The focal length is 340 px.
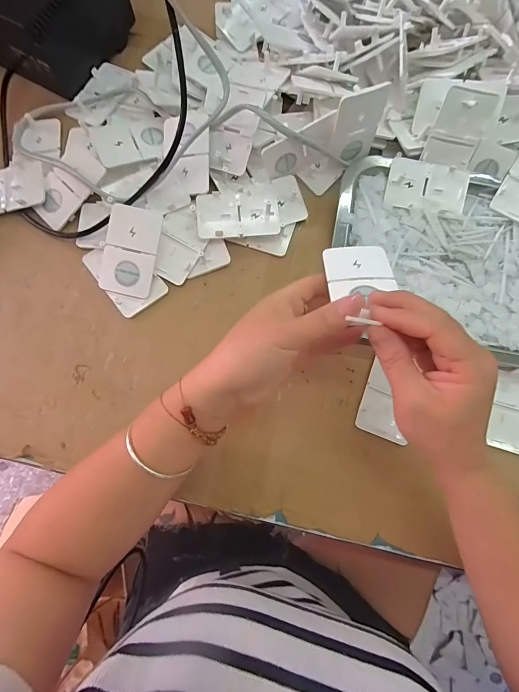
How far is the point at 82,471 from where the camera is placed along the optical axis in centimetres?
26.5

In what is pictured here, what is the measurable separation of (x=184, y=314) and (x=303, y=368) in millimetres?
135

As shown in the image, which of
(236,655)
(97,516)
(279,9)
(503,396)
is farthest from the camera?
(279,9)

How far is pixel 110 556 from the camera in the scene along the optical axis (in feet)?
0.857

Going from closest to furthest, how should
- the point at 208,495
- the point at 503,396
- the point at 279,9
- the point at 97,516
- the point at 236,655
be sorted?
the point at 236,655
the point at 97,516
the point at 208,495
the point at 503,396
the point at 279,9

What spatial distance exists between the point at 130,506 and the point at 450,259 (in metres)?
0.395

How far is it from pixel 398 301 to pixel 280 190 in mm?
214

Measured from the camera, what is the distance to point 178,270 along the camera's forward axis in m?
0.357

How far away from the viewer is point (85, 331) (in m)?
0.346

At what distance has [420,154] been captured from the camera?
0.383 m

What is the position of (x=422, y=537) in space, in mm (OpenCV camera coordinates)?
(143, 169, 302)

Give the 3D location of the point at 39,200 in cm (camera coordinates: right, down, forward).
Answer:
(-23.6, -15.6, 36.7)

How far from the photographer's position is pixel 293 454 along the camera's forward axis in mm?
327

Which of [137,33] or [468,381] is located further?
[137,33]

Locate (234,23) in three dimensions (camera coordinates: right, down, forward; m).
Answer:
(-0.033, -0.420, 0.446)

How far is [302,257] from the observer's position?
37.9 cm

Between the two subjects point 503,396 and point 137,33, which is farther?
point 137,33

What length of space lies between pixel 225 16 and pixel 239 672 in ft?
2.171

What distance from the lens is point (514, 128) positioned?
375 mm

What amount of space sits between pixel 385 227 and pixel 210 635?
382 millimetres

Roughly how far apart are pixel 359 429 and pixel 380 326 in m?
0.138

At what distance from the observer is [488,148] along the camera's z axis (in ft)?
1.244

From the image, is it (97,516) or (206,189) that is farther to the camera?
(206,189)
